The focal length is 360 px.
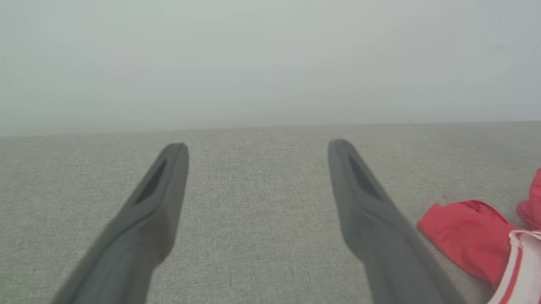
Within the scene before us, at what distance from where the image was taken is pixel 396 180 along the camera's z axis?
0.38m

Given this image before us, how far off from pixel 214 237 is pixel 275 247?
52 mm

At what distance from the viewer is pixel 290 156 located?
16.25 inches

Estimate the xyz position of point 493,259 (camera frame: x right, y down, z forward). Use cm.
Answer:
(16.6, 8.0, 26.4)

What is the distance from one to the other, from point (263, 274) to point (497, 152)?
13.90 inches

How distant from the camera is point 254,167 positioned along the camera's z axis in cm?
39.1

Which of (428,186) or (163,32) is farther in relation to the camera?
(163,32)

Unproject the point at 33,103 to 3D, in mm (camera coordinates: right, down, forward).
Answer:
(-392, -80, 575)

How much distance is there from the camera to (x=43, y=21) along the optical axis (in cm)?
50.9

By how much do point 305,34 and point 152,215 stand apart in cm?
54.8

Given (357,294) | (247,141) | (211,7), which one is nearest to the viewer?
(357,294)

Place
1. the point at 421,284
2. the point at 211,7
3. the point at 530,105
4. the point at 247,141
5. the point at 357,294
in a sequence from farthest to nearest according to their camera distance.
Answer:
the point at 530,105 > the point at 211,7 > the point at 247,141 > the point at 357,294 > the point at 421,284

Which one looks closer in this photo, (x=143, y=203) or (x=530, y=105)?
(x=143, y=203)

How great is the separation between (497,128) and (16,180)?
0.62 metres

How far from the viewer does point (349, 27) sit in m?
0.58

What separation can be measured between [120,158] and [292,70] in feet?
1.07

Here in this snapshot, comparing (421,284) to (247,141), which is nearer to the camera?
(421,284)

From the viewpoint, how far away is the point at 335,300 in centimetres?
26.0

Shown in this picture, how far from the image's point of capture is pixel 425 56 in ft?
2.08

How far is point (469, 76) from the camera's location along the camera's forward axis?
0.67 metres

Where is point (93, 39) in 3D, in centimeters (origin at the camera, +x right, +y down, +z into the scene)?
(-27.4, -17.4, 53.4)

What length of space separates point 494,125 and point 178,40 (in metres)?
0.51

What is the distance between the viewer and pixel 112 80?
0.57 meters
